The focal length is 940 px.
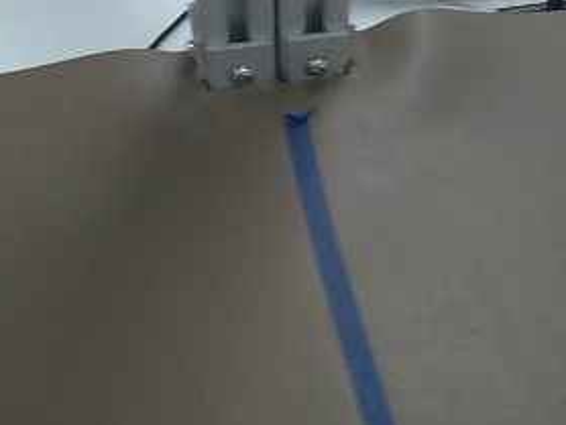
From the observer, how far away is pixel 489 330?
32.9 cm

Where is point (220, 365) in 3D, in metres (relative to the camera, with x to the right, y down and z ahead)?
(-0.021, 0.052, 0.322)

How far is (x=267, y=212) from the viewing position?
36.3cm

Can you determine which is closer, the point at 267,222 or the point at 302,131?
the point at 267,222

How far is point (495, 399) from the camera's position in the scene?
31.3cm

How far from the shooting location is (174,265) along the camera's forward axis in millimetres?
348

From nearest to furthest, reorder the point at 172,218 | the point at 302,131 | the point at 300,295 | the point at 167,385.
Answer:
the point at 167,385 → the point at 300,295 → the point at 172,218 → the point at 302,131

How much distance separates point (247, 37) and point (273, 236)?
0.289 ft

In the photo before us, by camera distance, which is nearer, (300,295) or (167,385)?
(167,385)

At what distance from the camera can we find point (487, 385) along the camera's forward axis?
0.32 m

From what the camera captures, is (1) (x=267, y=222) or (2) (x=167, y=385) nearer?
(2) (x=167, y=385)

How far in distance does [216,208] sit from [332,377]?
0.09m

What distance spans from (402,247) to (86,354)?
0.393 feet

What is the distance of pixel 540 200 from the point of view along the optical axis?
14.42 inches

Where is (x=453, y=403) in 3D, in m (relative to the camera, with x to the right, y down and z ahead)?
(0.057, 0.064, 0.312)

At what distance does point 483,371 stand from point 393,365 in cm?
3.1

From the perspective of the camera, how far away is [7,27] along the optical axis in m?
0.58

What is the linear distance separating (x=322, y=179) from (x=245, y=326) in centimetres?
7.3

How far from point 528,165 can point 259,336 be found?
5.24 inches

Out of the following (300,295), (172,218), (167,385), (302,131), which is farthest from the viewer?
(302,131)

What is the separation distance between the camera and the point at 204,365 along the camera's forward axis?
32.2 centimetres

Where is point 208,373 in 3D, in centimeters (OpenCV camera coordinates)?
(-2.5, 5.4, 32.0)

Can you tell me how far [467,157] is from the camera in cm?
38.0
